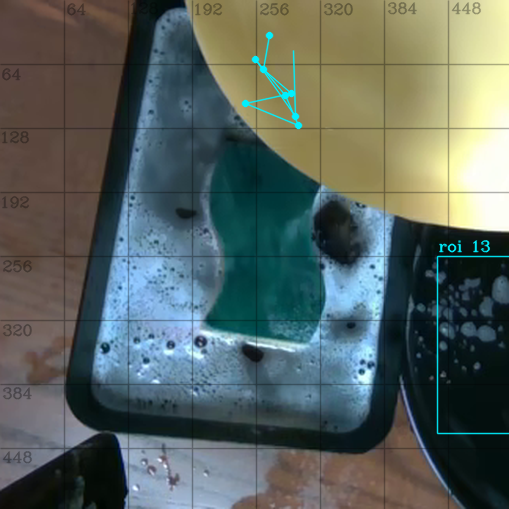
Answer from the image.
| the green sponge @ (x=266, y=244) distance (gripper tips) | 0.23 meters |
